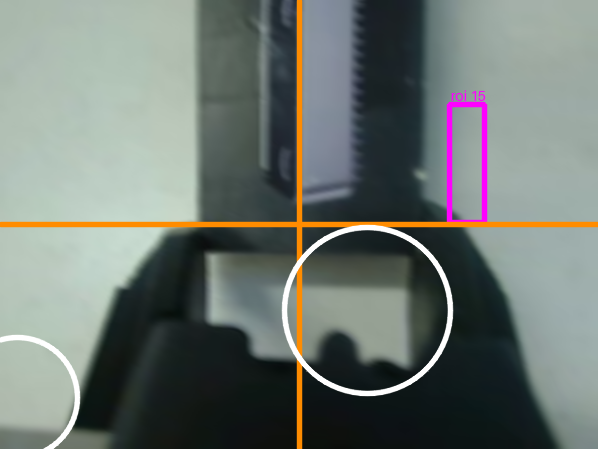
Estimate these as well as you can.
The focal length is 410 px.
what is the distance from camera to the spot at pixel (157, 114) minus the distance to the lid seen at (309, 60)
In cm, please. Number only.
4
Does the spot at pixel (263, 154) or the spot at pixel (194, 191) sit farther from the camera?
spot at pixel (194, 191)
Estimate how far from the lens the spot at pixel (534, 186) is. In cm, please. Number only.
12
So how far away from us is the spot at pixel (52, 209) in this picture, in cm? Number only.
13
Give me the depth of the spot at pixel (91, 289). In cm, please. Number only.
12
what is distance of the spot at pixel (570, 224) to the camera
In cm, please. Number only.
11
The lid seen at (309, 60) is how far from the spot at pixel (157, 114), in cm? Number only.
6
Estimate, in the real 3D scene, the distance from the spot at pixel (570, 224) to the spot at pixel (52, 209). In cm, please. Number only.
15
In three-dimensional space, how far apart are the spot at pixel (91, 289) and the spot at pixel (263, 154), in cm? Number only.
7
